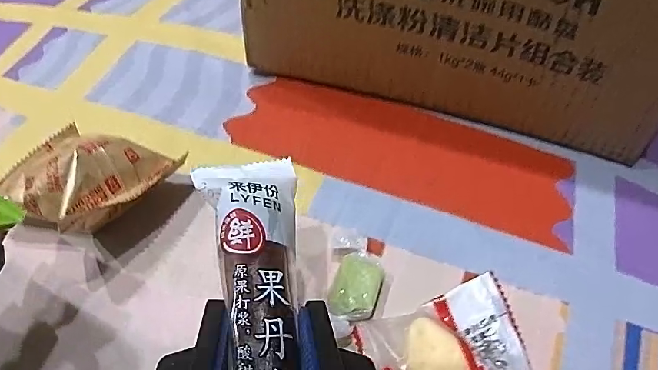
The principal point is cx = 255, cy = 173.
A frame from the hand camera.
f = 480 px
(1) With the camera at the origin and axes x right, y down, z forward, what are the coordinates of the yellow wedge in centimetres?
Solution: (6.8, 5.7, 15.8)
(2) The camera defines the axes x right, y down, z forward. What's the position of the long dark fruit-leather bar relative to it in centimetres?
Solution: (0.0, 3.0, 10.5)
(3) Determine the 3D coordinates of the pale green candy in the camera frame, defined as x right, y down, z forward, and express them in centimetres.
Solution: (3.6, 3.8, 17.9)
